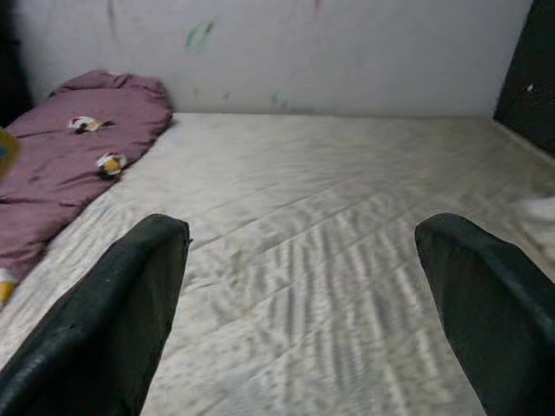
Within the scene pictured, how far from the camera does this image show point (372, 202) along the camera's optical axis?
2.676ft

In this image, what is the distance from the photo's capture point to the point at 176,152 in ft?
3.440

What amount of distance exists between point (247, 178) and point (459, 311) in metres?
0.838

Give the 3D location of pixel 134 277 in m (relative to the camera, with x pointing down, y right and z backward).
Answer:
(0.014, -0.027, -0.067)

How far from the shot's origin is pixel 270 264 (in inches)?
24.98

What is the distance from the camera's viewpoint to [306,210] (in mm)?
786

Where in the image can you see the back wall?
(347, 52)

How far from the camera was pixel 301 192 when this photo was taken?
84.8 cm

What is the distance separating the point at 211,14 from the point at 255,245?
3.024 feet

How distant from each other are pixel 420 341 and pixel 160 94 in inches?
46.03

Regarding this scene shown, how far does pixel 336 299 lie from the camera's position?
1.855 ft

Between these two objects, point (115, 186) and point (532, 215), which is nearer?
point (532, 215)

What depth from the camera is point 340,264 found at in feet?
2.082

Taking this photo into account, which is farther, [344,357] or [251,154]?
[251,154]

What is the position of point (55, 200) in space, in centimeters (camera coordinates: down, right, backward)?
(-0.9, -48.9, -77.5)

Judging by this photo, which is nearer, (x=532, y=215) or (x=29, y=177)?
(x=532, y=215)

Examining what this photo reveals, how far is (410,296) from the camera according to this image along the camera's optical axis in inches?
22.53

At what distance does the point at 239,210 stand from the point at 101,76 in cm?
88.5
